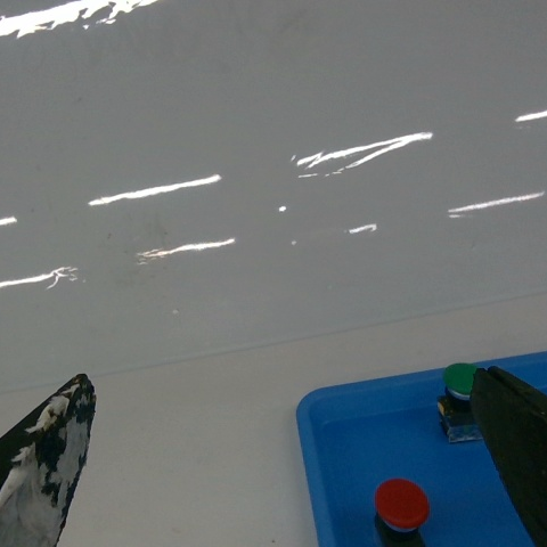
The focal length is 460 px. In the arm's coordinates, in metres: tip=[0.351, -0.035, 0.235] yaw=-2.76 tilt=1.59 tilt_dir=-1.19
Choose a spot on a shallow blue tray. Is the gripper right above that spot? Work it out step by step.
Shallow blue tray: at (370, 432)
Spot straight below the gripper: below the picture
Offset right in the picture ≈ 0.070 m
Offset up in the picture ≈ 0.261 m
Picture right, in the arm's axes = (cos(yaw), sin(yaw)) = (cos(-2.76), sin(-2.76)) = (-0.928, -0.372)
Picture up, in the arm's axes = (-sin(yaw), cos(yaw)) = (0.372, -0.928)
Move = offset right × picture right + offset up × picture up = 0.070 × (-0.928, -0.372) + 0.261 × (0.372, -0.928) = (0.032, -0.268) m
New position = tip + move = (0.351, -0.035) + (0.032, -0.268) = (0.383, -0.303) m
Distance to move = √(0.032² + (-0.268)²) = 0.270 m
Lined up (within 0.02 m)? 0.270 ≥ 0.02, so no
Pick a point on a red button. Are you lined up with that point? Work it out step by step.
Red button: at (401, 501)
Spot straight below the gripper: below the picture
Offset right in the picture ≈ 0.065 m
Offset up in the picture ≈ 0.133 m
Picture right, in the arm's axes = (cos(yaw), sin(yaw)) = (cos(-2.76), sin(-2.76)) = (-0.928, -0.372)
Picture up, in the arm's axes = (-sin(yaw), cos(yaw)) = (0.372, -0.928)
Move = offset right × picture right + offset up × picture up = 0.065 × (-0.928, -0.372) + 0.133 × (0.372, -0.928) = (-0.011, -0.148) m
New position = tip + move = (0.351, -0.035) + (-0.011, -0.148) = (0.340, -0.183) m
Distance to move = √((-0.011)² + (-0.148)²) = 0.148 m
Lined up (within 0.02 m)? 0.148 ≥ 0.02, so no
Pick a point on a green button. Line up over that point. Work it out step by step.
Green button: at (457, 375)
Spot straight below the gripper: below the picture
Offset right in the picture ≈ 0.151 m
Offset up in the picture ≈ 0.250 m
Picture right, in the arm's axes = (cos(yaw), sin(yaw)) = (cos(-2.76), sin(-2.76)) = (-0.928, -0.372)
Picture up, in the arm's axes = (-sin(yaw), cos(yaw)) = (0.372, -0.928)
Move = offset right × picture right + offset up × picture up = 0.151 × (-0.928, -0.372) + 0.250 × (0.372, -0.928) = (-0.047, -0.288) m
New position = tip + move = (0.351, -0.035) + (-0.047, -0.288) = (0.304, -0.323) m
Distance to move = √((-0.047)² + (-0.288)²) = 0.292 m
Lined up before the move (within 0.02 m)? 0.292 ≥ 0.02, so no
